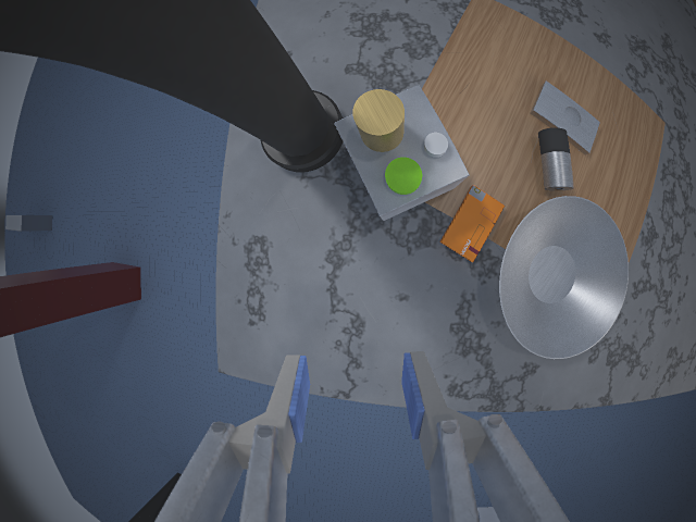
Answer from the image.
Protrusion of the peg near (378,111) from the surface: 1.6 in
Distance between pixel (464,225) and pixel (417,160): 3.7 in
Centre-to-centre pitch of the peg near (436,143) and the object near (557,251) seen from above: 7.0 in
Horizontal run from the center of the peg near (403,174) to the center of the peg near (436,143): 1.4 in
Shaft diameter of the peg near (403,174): 1.1 in
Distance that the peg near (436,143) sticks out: 0.3 in
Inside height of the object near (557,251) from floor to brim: 1.6 in
